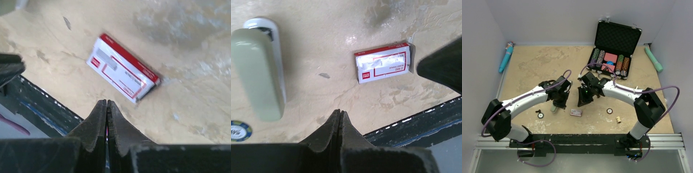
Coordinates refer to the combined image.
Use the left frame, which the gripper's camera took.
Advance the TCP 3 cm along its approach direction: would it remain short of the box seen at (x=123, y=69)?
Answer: Yep
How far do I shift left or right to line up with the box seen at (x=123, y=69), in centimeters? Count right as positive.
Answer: 1.6
